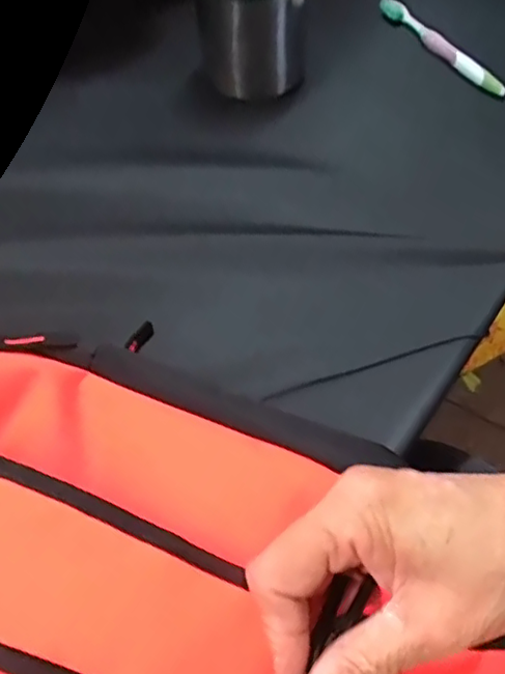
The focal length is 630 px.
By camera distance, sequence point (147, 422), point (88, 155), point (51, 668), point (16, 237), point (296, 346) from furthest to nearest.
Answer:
point (88, 155), point (16, 237), point (296, 346), point (147, 422), point (51, 668)

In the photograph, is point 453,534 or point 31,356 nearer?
point 453,534

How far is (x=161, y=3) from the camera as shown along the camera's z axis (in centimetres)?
74.7

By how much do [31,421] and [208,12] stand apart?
16.00 inches

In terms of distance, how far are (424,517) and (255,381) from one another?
22.2 cm

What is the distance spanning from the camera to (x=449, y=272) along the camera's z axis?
46.7cm

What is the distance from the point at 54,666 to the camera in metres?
0.25

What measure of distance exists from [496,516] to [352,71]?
57.2 cm

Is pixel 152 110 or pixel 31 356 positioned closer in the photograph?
pixel 31 356

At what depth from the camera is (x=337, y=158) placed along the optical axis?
0.73 m

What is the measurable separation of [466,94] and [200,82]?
0.821 ft

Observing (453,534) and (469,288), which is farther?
(469,288)

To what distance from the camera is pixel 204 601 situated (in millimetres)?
277

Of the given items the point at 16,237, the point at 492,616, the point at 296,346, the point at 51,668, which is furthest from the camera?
the point at 16,237

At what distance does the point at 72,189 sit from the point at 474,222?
1.268ft

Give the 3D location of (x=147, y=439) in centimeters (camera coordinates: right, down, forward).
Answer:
(-5.7, 5.6, 34.1)

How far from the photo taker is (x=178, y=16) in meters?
0.72

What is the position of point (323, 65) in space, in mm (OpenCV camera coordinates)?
(74, -276, 684)

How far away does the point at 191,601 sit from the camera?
0.906 ft

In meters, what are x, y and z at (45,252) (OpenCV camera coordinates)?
(-0.155, -0.062, 0.493)

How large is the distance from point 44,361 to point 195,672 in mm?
186

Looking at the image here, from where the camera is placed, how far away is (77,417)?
0.34 m

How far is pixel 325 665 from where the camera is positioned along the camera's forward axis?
204mm
